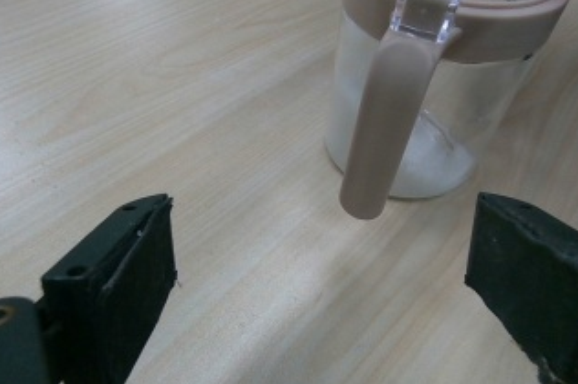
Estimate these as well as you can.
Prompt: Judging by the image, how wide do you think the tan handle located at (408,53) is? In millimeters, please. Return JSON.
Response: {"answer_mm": 18}

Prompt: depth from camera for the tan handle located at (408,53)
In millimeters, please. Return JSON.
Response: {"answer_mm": 111}

